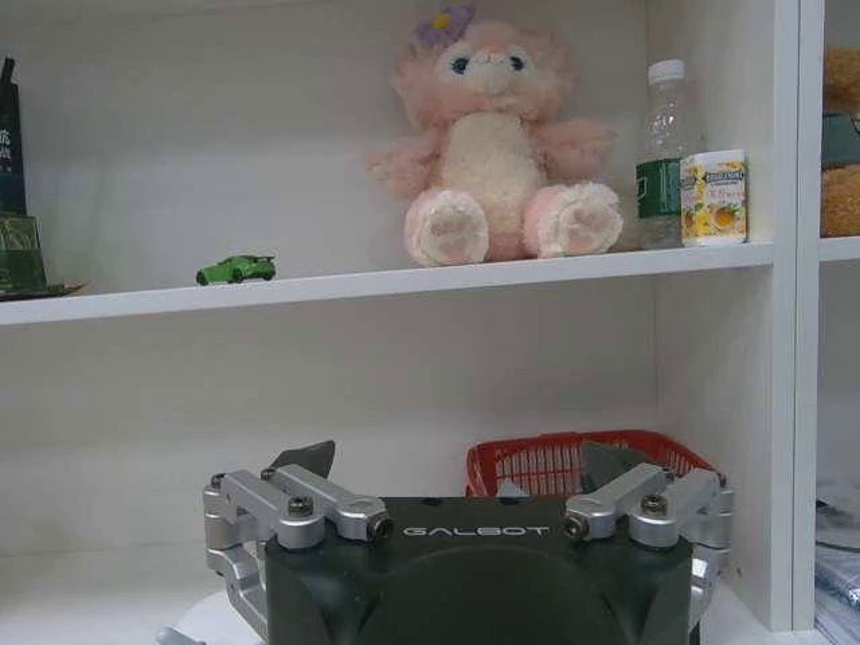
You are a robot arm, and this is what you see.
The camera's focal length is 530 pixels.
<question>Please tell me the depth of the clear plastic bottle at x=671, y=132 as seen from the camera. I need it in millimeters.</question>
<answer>508 mm.</answer>
